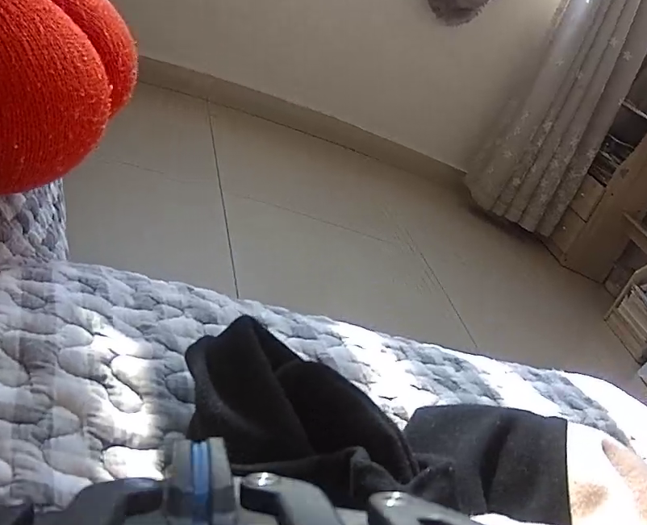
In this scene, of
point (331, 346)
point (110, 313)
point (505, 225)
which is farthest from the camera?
point (505, 225)

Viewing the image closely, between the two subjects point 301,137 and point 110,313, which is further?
point 301,137

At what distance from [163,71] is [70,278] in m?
1.834

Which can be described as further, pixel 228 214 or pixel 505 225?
pixel 505 225

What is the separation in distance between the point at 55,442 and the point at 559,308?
1.866 meters

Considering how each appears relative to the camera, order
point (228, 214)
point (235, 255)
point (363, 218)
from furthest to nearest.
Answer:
point (363, 218)
point (228, 214)
point (235, 255)

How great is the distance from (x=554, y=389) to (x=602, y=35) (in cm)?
195.7

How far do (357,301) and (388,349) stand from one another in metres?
0.912

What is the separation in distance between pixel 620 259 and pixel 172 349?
7.940ft

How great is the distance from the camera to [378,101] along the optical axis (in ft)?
7.158

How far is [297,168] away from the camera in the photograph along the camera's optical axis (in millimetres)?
1800

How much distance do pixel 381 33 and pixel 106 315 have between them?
2.006m

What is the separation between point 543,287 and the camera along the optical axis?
194.7 cm

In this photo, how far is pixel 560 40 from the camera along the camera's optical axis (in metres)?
1.983

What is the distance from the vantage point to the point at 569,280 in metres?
2.153

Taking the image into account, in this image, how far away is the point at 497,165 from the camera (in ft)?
7.147

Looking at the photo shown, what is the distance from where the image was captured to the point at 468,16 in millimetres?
2060

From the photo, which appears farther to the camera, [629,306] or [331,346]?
[629,306]

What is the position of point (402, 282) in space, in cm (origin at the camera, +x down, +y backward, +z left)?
(4.7, -146.7, -19.3)

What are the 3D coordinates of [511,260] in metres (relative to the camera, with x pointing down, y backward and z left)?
(-0.013, -2.004, -0.647)

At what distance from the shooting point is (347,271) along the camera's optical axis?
1379mm

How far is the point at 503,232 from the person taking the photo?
7.334 ft

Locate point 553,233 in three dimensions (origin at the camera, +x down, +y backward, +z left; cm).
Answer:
(-12.8, -233.6, -94.5)
